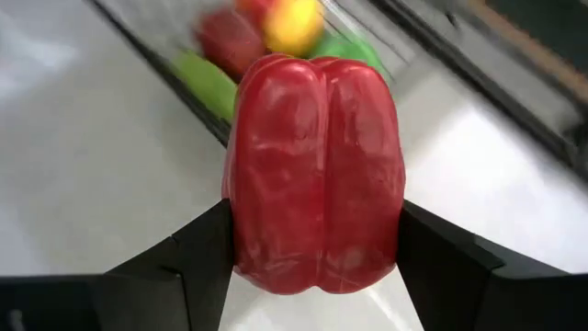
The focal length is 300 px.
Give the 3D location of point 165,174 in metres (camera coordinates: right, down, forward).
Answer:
(-0.137, 0.010, 0.326)

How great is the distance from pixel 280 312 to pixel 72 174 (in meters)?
0.265

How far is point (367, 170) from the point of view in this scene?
0.085m

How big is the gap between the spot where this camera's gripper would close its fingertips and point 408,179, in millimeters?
251

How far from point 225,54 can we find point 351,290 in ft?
0.905

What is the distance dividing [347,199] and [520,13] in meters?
0.500

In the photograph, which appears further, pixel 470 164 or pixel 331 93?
pixel 470 164

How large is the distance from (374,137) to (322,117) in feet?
0.052

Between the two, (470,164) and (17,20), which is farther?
(17,20)

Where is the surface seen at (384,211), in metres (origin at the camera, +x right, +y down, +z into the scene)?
(0.027, 0.014, 0.089)

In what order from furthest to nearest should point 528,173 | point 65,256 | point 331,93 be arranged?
point 528,173
point 65,256
point 331,93

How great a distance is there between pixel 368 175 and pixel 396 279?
0.833 ft

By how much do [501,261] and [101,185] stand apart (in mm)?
358

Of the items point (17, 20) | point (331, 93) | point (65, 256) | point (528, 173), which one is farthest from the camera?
point (17, 20)

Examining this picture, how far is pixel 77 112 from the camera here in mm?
346

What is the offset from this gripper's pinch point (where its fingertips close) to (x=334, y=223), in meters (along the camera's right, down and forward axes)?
(0.002, -0.001, -0.021)

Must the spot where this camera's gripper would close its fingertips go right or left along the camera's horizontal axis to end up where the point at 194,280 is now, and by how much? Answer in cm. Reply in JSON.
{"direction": "left", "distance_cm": 3.2}

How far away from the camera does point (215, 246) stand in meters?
0.080

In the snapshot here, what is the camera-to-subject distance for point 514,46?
39.3 centimetres

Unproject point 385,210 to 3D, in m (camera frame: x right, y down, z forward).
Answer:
(0.027, 0.013, 0.089)

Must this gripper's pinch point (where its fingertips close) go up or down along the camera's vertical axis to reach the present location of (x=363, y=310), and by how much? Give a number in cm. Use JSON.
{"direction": "down", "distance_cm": 12.2}

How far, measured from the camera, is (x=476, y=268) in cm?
6.3

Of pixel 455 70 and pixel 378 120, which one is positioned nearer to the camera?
pixel 378 120

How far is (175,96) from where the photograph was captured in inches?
14.02

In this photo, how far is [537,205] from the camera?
0.326 metres

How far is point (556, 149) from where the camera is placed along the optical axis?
33.6 cm

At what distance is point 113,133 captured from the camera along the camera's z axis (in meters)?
0.339
